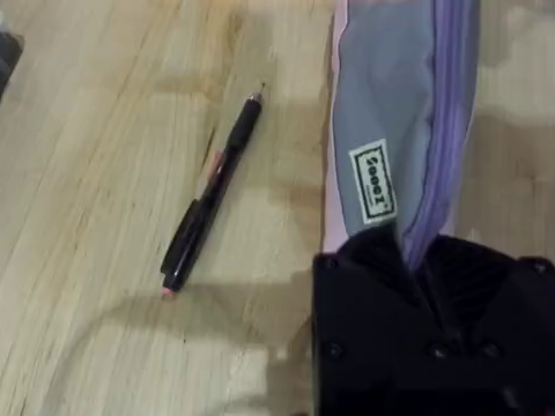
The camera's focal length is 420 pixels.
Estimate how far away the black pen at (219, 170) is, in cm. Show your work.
Real span ≈ 13.2 cm
Endpoints: (166, 289), (253, 95)
Apparent span = √((253 - 166)² + (289 - 95)²) = 213 px
Depth = focal length × real span / apparent span = 420 × 13.2 / 213 = 26.0 cm
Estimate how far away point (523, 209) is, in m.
0.268
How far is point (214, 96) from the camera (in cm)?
27.8
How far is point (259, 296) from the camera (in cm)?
24.0
